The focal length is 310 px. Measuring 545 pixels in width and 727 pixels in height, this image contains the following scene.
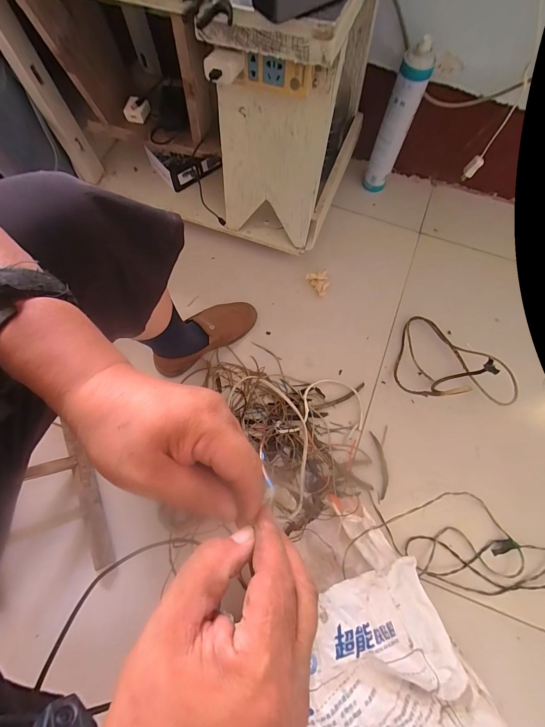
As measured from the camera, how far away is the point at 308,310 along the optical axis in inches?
29.78

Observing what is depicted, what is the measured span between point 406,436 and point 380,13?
0.85 metres

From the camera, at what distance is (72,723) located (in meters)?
0.18

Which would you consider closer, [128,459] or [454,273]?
[128,459]

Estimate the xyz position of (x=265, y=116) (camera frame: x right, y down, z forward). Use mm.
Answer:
(-11, -410, 510)

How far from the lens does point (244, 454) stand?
18.3cm

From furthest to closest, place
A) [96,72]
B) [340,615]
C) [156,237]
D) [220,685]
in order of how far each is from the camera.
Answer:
1. [96,72]
2. [340,615]
3. [156,237]
4. [220,685]

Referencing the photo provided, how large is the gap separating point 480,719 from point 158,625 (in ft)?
2.05

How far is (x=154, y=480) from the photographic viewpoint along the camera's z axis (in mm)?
173

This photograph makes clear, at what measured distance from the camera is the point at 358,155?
2.920ft

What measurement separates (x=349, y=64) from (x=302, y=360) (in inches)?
23.66

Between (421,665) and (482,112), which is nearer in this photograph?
(421,665)

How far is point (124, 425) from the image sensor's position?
17.4 centimetres

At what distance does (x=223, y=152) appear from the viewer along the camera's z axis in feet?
1.92

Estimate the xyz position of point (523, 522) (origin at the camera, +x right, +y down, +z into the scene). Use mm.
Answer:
(496, 313, 606)

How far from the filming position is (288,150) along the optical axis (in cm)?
54.2

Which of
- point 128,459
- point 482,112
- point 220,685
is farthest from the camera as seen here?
point 482,112

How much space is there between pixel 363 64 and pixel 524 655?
117.7cm

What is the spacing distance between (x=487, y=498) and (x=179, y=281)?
832mm

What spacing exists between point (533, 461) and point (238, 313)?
71.6 centimetres

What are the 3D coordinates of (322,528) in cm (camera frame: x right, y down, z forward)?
(9.9, 32.6, 60.7)

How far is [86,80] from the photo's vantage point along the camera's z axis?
0.58 m

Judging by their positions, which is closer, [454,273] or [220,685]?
[220,685]
